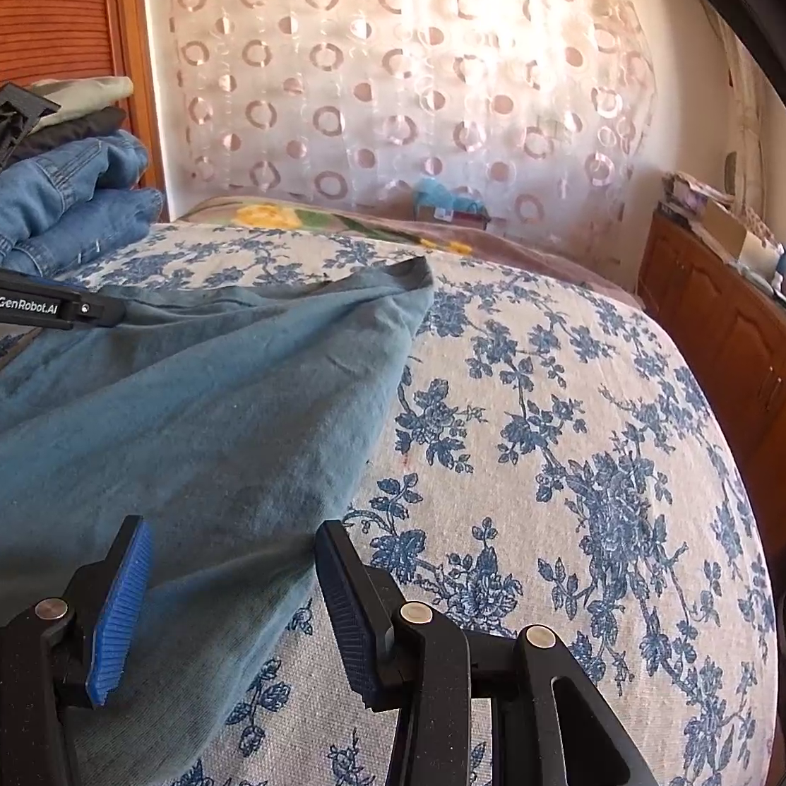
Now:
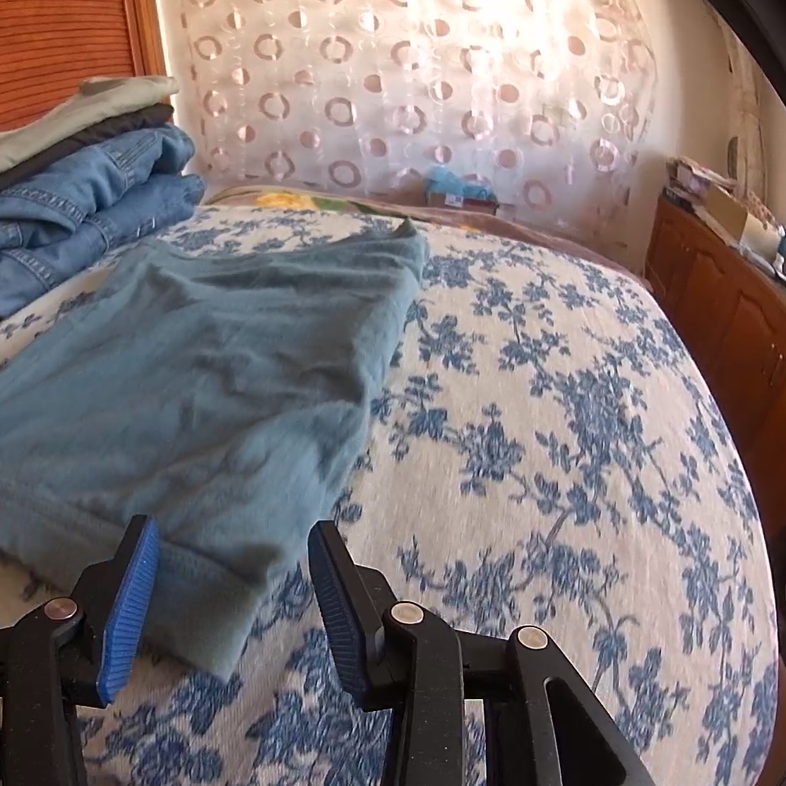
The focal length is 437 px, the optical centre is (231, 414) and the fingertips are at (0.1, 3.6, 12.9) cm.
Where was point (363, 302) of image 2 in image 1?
[343, 378]
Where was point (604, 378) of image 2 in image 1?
[623, 459]
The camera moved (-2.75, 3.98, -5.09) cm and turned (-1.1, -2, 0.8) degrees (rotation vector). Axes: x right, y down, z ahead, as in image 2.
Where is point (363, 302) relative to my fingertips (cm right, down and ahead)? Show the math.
In image 1: (343, 378)
Lens distortion: too large to triangulate
Estimated depth ~ 22.4 cm
Right of the camera ~ 7.1 cm
Down from the camera ~ -6.1 cm
Offset = (right, down, depth) - fingertips = (7.1, -6.1, 22.4) - (0.1, 3.6, 12.9) = (7.0, -9.7, 9.5) cm
Between the fingers? no
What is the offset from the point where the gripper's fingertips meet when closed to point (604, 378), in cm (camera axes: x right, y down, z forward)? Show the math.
In image 1: (623, 459)
Lens distortion: too large to triangulate
Estimated depth ~ 18.9 cm
Right of the camera ~ 22.4 cm
Down from the camera ~ -2.2 cm
Offset = (right, down, depth) - fingertips = (22.4, -2.2, 18.9) - (0.1, 3.6, 12.9) = (22.3, -5.8, 6.0) cm
Between the fingers? no
